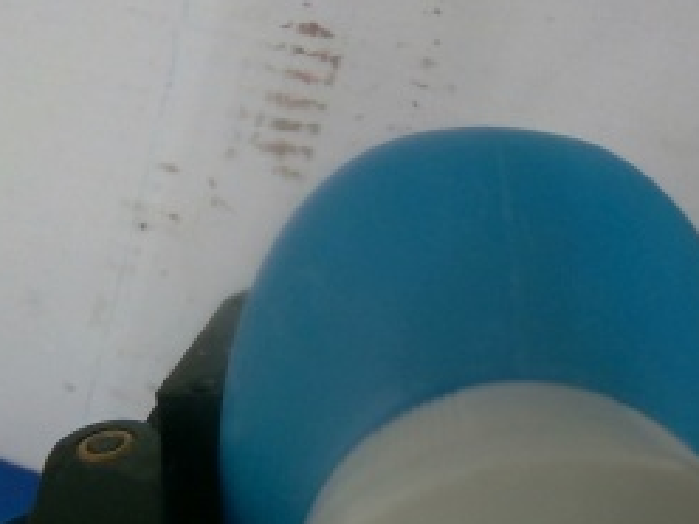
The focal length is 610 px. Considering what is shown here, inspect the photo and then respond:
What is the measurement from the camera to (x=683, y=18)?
25.7 cm

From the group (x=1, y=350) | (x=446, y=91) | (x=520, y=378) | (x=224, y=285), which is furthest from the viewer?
(x=1, y=350)

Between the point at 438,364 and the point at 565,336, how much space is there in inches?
0.66

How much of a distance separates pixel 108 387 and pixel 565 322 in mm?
284

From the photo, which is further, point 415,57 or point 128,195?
point 128,195

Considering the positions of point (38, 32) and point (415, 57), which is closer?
point (415, 57)

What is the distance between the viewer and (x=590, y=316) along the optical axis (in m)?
0.078

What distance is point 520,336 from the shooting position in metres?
0.076

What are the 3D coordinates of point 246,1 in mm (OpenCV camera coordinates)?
(-47, -120, 290)

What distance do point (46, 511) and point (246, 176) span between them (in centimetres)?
23.5

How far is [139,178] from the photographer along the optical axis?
303mm

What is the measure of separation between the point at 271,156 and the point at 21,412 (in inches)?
7.37

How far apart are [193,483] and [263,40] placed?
0.787 feet

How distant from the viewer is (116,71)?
0.302m

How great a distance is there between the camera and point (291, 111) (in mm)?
289

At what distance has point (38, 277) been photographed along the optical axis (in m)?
0.316

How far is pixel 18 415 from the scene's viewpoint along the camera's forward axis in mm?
323

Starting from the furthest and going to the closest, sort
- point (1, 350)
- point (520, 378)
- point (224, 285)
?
point (1, 350), point (224, 285), point (520, 378)

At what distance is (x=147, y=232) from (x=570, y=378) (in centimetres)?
26.3

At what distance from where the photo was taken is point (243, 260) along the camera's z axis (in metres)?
0.297

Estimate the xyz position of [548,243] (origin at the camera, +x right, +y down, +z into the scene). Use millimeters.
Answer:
(27, -2, 82)

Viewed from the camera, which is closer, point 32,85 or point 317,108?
point 317,108

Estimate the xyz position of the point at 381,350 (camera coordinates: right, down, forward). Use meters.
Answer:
(0.004, 0.011, 0.078)
